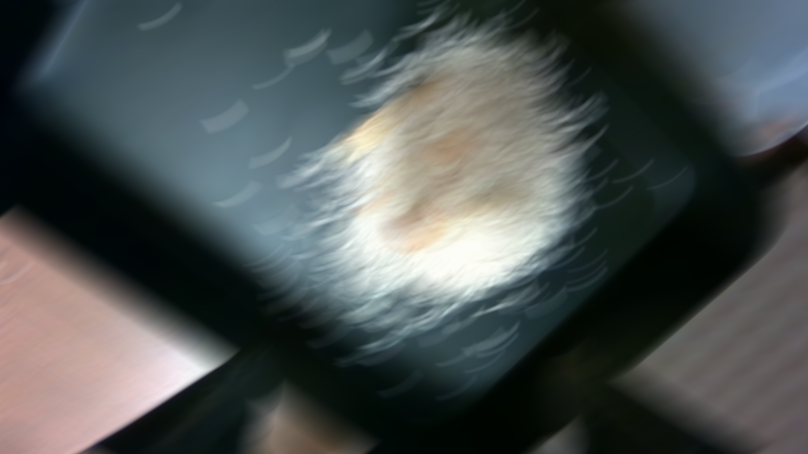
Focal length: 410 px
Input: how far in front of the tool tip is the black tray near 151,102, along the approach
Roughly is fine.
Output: ~104 millimeters
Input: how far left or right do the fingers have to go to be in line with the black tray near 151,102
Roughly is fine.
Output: left: 107 millimeters
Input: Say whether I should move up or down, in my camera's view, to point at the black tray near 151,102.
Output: up
